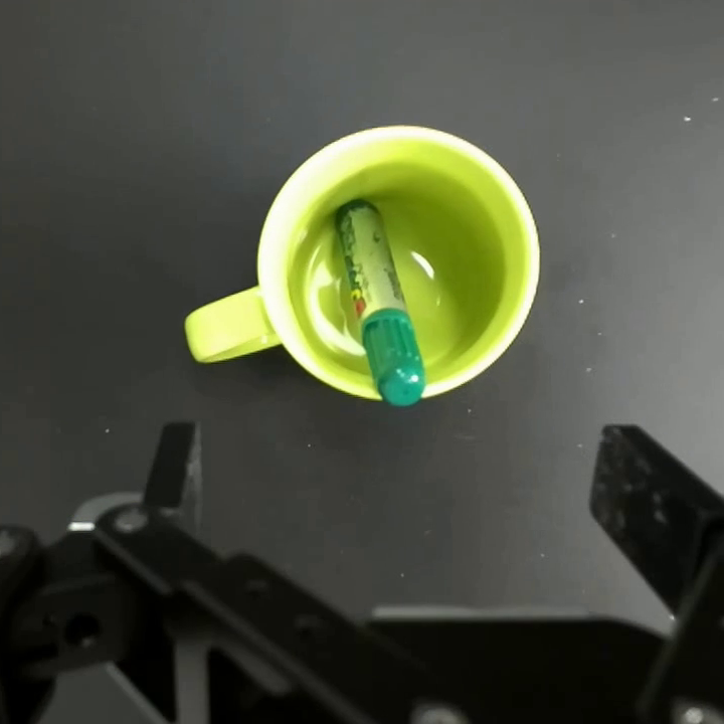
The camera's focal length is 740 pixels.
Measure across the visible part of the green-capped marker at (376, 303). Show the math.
Real size ≈ 1.6 cm
Edge pixels: (355, 310), (402, 296)
Size in pixels = √((402 - 355)² + (310 - 296)²) = 49 px
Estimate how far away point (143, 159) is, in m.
0.340
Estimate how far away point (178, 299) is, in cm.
33.9
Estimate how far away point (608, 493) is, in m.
0.154
